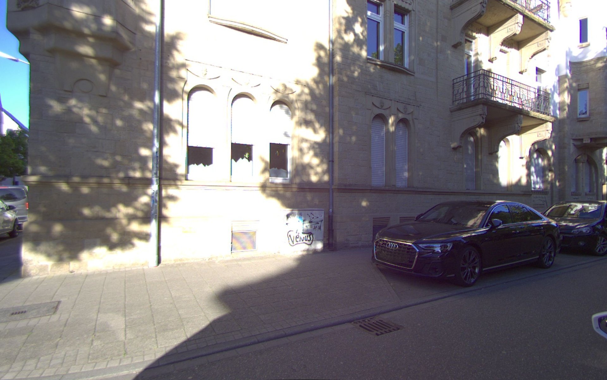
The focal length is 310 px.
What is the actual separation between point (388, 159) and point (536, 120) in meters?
7.24

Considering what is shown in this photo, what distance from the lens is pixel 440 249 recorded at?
5427 millimetres

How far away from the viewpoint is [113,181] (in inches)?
240

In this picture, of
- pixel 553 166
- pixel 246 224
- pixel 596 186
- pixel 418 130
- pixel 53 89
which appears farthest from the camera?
pixel 596 186

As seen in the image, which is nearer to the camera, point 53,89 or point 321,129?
point 53,89

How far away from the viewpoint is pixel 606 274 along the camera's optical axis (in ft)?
21.1

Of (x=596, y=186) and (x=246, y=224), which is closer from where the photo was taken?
(x=246, y=224)

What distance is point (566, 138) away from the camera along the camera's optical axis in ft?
51.7

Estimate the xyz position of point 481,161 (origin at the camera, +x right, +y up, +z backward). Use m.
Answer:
(6.78, 1.15, -12.00)

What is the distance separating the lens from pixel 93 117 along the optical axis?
19.7 ft

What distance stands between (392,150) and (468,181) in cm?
435

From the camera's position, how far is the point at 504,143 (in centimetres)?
1315

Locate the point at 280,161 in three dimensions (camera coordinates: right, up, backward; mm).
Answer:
(-988, 1179, -12277)

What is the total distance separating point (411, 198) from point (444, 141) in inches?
99.5

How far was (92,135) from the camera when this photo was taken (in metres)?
5.99

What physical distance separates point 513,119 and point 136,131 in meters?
12.2

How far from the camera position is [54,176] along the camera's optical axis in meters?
5.68

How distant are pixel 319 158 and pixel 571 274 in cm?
614

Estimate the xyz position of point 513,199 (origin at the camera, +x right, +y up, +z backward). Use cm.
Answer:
(883, -29, -1321)

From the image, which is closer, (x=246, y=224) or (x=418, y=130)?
(x=246, y=224)

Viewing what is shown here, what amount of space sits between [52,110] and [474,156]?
12789mm

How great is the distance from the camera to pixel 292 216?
7.71 metres

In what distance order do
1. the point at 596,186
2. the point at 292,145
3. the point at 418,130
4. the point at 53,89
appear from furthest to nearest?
1. the point at 596,186
2. the point at 418,130
3. the point at 292,145
4. the point at 53,89
